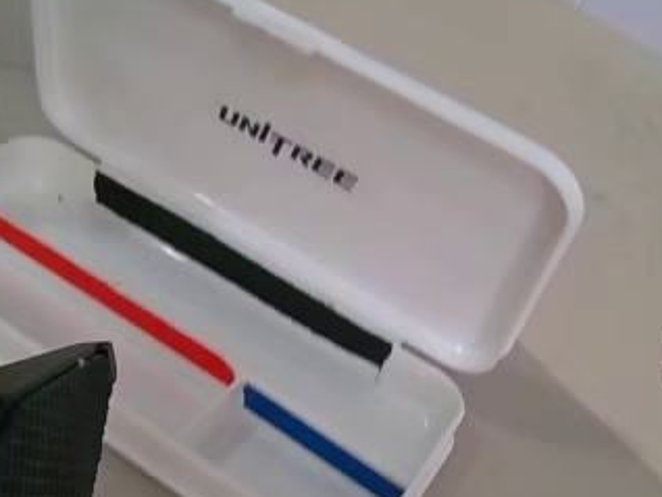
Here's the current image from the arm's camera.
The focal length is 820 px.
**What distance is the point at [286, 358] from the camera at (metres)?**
0.282 m

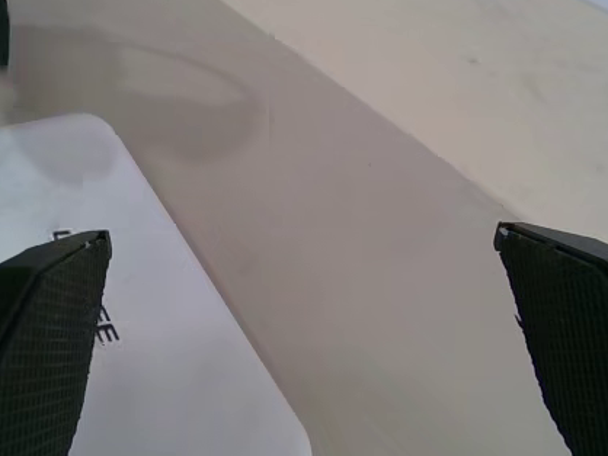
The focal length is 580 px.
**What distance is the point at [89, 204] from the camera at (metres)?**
0.231 m

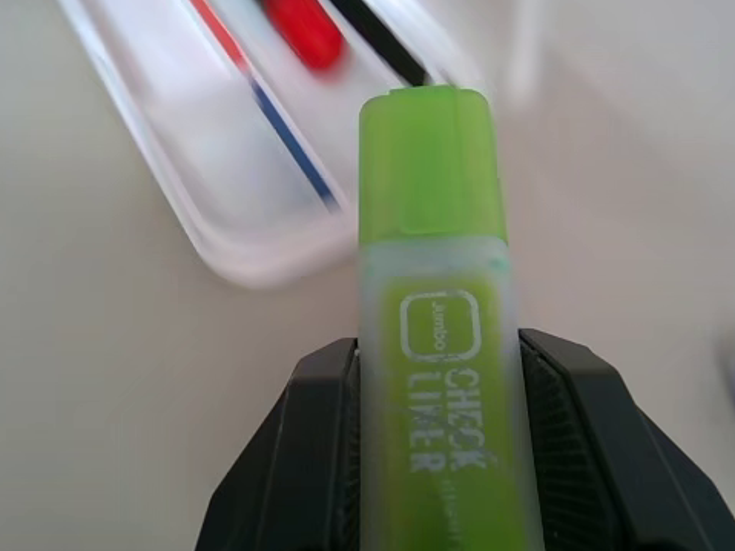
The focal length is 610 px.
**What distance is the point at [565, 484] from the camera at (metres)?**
0.066 m

